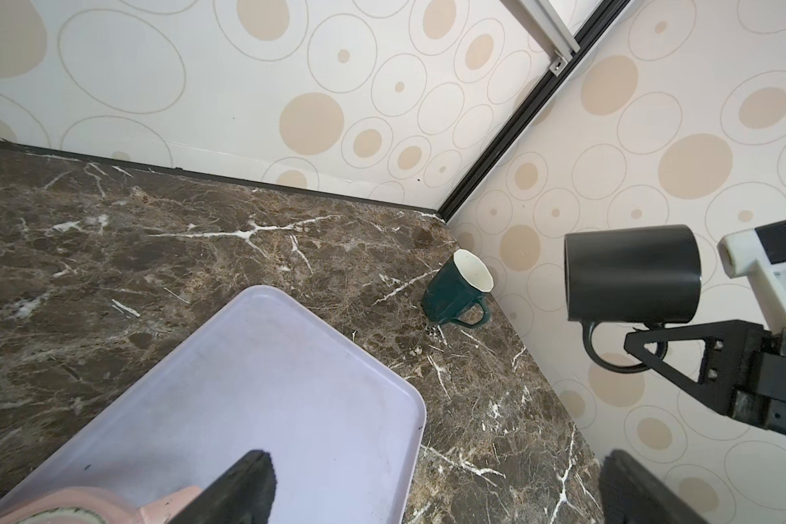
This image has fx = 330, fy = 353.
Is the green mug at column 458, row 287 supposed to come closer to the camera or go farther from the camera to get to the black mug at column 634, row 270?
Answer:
closer
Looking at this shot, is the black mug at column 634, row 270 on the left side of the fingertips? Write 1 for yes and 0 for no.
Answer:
0
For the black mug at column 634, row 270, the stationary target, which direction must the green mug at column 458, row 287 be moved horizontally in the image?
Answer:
right
